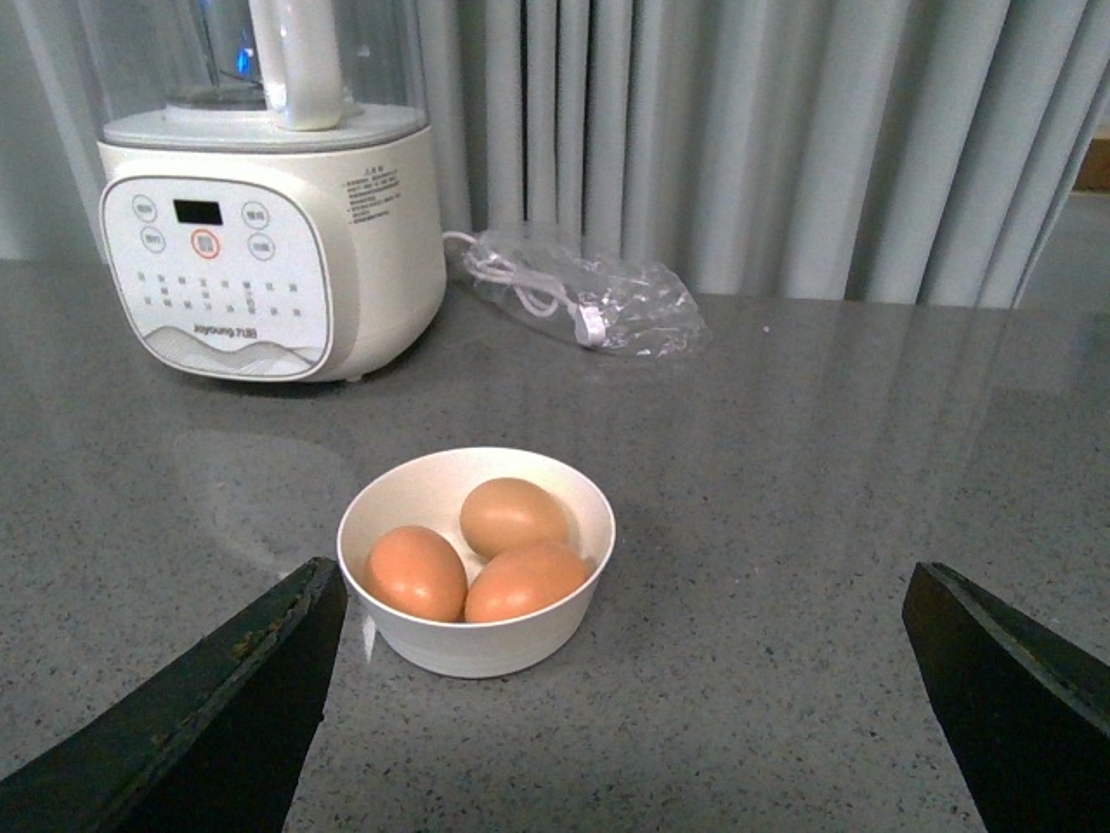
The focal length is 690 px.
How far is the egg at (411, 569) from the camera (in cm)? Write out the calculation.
Actual size ≈ 4.3 cm
Opposite edges: (370, 555), (465, 587)
Apparent size = sqrt((465 - 370)^2 + (587 - 555)^2) = 100 px
Distance = focal length * actual size / apparent size = 690 * 4.3 / 100 = 29.7 cm
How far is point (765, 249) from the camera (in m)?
0.711
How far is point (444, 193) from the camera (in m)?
0.679
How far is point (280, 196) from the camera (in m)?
0.405
